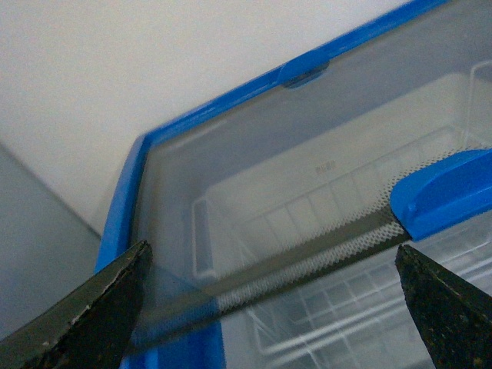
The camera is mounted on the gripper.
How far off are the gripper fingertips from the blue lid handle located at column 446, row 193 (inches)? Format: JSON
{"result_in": 5.0}

